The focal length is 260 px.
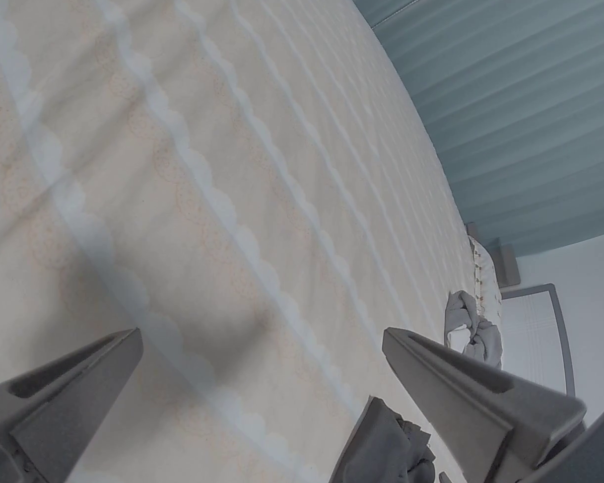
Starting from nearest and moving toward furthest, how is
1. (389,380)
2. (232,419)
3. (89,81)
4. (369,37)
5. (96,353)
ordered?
(96,353)
(89,81)
(232,419)
(389,380)
(369,37)

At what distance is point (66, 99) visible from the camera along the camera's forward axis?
8.4cm

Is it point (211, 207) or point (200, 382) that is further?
point (211, 207)

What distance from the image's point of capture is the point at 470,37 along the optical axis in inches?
35.79

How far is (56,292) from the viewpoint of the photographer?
0.254 feet

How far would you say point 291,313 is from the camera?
0.609ft

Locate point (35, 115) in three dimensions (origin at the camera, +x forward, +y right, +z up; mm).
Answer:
(72, -124, 57)

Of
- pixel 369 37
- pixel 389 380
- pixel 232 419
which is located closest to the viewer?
pixel 232 419

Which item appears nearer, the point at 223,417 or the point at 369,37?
the point at 223,417

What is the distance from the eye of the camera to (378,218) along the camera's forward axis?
341 millimetres

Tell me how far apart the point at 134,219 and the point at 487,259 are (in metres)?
1.545

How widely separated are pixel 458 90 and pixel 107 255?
155.6cm

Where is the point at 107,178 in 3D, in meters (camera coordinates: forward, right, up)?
(0.101, -0.094, 0.029)

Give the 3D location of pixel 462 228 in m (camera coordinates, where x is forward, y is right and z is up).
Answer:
(1.153, 0.769, 0.045)

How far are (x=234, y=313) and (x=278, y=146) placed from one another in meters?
0.140

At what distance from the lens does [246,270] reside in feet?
0.531

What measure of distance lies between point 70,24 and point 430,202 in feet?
2.444

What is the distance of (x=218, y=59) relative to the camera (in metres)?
0.171

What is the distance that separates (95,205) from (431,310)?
20.62 inches

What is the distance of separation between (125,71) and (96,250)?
11.1cm

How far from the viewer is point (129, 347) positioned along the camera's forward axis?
0.080 meters

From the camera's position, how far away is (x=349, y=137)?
0.328 metres

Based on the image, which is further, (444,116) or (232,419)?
(444,116)
